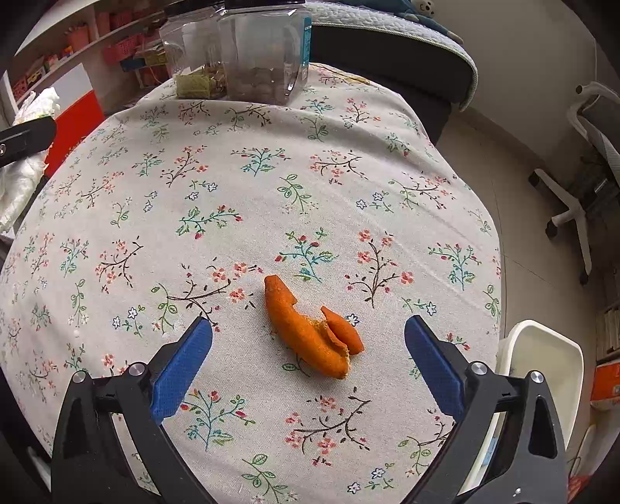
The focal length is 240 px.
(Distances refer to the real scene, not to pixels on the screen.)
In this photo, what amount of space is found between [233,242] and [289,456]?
0.150 metres

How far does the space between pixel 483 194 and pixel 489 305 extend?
65.6cm

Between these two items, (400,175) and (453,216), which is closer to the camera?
(453,216)

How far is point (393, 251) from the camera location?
0.570ft

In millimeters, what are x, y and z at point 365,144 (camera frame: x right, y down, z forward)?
(56, -113, 224)

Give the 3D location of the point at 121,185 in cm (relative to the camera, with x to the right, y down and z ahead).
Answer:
(-19.7, -7.1, 18.5)

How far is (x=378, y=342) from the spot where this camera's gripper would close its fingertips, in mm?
49

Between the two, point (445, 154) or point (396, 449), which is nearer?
point (396, 449)

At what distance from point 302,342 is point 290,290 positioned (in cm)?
4.0

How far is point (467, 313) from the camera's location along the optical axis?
0.503ft

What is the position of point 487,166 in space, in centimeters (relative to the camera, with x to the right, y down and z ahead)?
(69.0, -34.0, 69.7)

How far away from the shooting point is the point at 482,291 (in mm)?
162

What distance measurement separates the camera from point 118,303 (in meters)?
0.135

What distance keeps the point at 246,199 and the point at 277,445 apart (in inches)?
7.03

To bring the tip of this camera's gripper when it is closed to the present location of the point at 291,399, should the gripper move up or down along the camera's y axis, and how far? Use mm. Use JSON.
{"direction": "down", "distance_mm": 51}

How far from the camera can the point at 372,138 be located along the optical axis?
0.729 feet

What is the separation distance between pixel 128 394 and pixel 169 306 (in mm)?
100

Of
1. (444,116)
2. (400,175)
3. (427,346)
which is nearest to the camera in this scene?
(427,346)

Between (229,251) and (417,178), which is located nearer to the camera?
(229,251)

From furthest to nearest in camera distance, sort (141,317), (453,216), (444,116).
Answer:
(444,116)
(453,216)
(141,317)

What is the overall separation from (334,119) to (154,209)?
19.9 cm

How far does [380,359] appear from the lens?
137mm

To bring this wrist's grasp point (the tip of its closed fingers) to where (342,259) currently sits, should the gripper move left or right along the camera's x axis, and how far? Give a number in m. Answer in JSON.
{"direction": "right", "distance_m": 0.021}

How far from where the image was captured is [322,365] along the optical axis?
120 millimetres

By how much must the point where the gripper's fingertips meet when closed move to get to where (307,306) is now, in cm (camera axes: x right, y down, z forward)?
(-0.3, -0.3, 2.1)

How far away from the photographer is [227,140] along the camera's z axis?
220mm

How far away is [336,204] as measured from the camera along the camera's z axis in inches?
7.47
